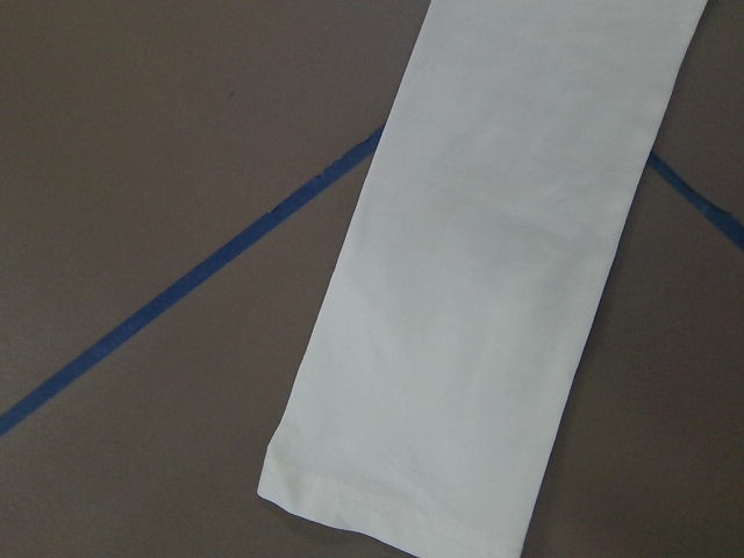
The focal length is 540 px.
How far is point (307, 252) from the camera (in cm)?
27.8
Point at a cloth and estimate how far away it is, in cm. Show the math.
Position in the image: (412, 442)
Endpoints: (356, 209), (601, 292)
Size in pixels = sqrt((601 - 356)^2 + (292 - 209)^2) = 259 px
Actual size ≈ 12.6 cm
Depth = focal length * actual size / size in pixels = 540 * 12.6 / 259 = 26.3 cm
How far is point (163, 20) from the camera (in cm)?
32.9
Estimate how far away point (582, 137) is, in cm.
27.3
